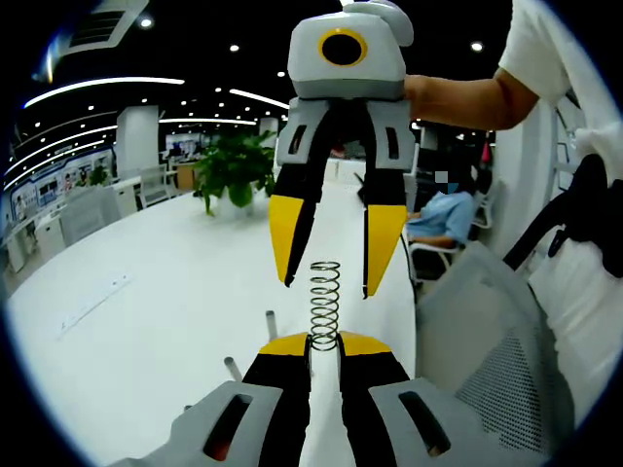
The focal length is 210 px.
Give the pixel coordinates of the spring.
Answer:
(323, 303)

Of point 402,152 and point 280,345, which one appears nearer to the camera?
point 280,345

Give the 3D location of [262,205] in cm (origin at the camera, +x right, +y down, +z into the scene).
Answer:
(-23.7, -13.3, 83.2)

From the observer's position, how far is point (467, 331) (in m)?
0.206

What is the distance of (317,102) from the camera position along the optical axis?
0.412 feet

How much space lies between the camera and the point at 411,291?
0.380m

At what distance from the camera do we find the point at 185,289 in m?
0.335

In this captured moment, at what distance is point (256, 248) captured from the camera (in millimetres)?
506

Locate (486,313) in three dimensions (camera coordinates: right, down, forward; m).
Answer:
(0.220, 0.100, 0.192)

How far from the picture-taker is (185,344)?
22.6 centimetres

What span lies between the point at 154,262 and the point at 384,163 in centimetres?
55.0

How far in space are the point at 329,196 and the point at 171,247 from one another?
0.776 m

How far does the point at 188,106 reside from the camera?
4065 mm

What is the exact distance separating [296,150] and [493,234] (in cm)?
268.2

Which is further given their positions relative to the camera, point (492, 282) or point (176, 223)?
point (176, 223)

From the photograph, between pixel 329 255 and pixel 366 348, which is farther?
pixel 329 255

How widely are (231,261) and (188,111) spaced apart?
20.814ft

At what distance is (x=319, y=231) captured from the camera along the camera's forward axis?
0.625 m
